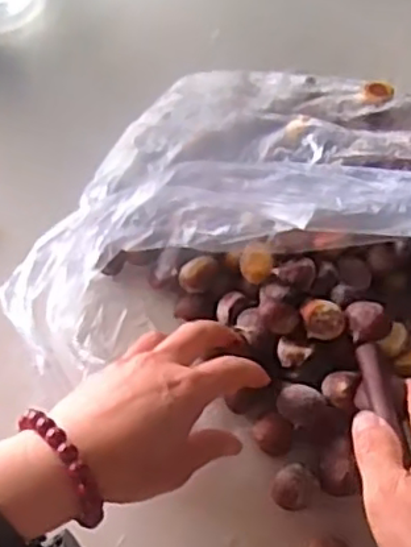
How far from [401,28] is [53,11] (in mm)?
321

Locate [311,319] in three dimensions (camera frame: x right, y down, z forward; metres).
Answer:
(0.064, 0.029, 0.460)

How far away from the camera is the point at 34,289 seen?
43.3cm

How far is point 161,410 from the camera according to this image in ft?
1.186

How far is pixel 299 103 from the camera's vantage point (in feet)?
1.809

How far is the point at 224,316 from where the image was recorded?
0.482 metres

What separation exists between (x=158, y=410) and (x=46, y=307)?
138 mm

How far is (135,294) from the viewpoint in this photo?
1.668 ft

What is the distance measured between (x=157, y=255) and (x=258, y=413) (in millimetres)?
130

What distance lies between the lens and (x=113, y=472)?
13.41 inches

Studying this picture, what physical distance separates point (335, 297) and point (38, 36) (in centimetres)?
35.9

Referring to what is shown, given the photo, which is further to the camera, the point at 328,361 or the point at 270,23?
the point at 270,23

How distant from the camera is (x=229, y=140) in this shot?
0.523 metres

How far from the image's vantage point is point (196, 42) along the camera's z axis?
2.242 feet

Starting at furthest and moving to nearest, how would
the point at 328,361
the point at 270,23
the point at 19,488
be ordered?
1. the point at 270,23
2. the point at 328,361
3. the point at 19,488

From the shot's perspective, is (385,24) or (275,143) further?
(385,24)

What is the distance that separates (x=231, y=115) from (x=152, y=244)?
4.39 inches

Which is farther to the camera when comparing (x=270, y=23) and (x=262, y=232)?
(x=270, y=23)

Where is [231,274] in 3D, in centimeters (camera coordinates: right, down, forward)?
(1.6, 0.2, 49.7)

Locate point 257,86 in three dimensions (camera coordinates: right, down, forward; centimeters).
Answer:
(3.7, -13.7, 57.2)

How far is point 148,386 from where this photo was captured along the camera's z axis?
14.57 inches

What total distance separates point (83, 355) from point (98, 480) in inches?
5.23

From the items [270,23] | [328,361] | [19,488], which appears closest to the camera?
[19,488]
